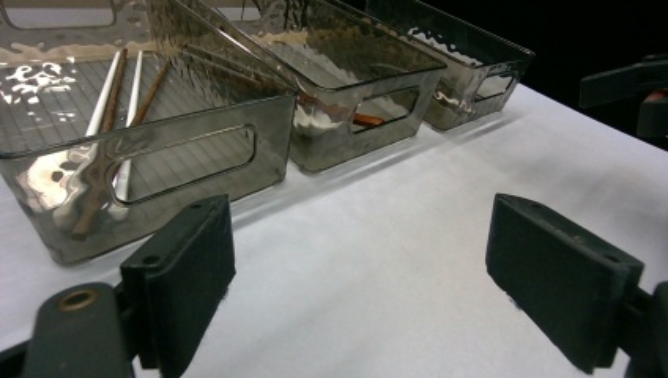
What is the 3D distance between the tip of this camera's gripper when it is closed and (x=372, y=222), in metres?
0.14

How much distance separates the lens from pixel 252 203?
0.795ft

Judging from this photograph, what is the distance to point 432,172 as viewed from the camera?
1.042ft

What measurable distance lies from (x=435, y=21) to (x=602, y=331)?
0.52 m

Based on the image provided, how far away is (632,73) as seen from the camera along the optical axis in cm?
26.9

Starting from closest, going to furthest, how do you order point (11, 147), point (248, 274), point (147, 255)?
point (147, 255), point (248, 274), point (11, 147)

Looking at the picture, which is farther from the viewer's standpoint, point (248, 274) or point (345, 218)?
point (345, 218)

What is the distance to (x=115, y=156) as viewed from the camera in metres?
0.16

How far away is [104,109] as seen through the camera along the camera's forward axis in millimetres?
280

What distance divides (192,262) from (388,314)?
0.15 m

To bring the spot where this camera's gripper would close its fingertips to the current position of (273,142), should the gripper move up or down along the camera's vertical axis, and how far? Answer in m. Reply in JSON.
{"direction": "up", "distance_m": 0.039}

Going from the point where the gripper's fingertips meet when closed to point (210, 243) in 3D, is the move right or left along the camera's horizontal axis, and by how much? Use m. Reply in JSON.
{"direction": "left", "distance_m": 0.040}

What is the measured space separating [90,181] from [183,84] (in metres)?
0.21

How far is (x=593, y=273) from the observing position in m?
0.06

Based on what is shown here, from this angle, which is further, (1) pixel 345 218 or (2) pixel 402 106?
(2) pixel 402 106

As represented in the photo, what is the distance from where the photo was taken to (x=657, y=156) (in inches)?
17.39

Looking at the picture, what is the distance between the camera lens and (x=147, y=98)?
0.30m

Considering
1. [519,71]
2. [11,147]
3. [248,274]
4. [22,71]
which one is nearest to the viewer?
[248,274]

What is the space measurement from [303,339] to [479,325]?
0.11m

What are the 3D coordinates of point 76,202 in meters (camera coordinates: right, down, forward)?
(-0.123, 0.006, 0.161)

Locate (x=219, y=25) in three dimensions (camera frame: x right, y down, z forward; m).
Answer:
(-0.099, -0.142, 0.296)

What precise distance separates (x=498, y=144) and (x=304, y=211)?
257 mm

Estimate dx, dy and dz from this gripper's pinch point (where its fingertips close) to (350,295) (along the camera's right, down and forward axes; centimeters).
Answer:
(0.0, 5.6, 9.0)

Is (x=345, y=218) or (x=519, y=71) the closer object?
(x=345, y=218)

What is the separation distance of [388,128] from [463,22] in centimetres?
26.3

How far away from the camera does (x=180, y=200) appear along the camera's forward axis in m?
0.20

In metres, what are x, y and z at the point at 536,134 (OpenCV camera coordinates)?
(0.252, -0.068, 0.423)
